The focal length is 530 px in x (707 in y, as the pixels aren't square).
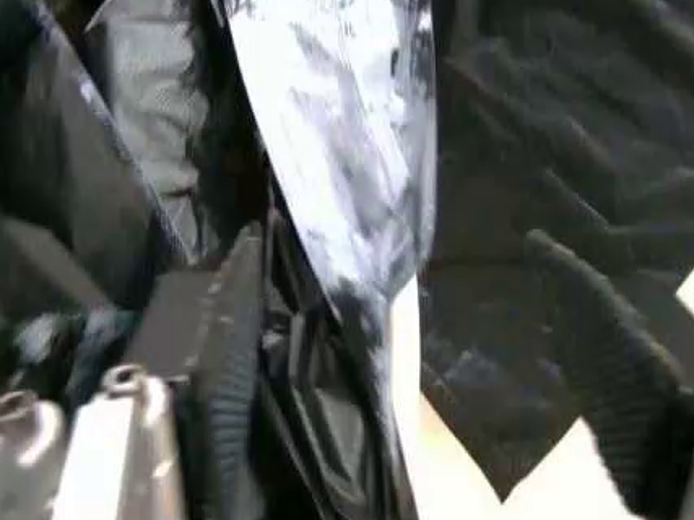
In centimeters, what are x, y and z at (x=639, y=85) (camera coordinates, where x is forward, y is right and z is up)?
(28.3, 15.5, 6.9)

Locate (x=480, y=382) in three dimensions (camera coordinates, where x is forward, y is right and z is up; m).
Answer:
(0.323, 0.080, -0.056)

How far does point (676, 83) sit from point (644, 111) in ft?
0.06

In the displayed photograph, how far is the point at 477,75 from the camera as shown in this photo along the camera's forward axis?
0.32m

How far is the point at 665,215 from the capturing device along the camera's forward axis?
28.0cm

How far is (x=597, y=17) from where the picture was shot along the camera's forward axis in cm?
28.9

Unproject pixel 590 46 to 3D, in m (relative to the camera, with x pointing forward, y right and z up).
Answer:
(0.292, 0.133, 0.088)

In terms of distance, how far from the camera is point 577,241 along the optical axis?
29.9 centimetres

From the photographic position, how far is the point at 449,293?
33.6 centimetres

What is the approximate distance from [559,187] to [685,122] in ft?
0.21

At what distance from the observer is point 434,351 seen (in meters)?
0.34

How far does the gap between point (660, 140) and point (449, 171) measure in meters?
0.11

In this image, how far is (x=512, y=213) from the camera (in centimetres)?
31.6

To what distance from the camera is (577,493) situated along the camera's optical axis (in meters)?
0.35

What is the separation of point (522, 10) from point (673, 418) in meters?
0.27

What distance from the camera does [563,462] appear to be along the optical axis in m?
0.35

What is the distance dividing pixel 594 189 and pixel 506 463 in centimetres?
12.8

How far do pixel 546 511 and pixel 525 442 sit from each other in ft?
0.25
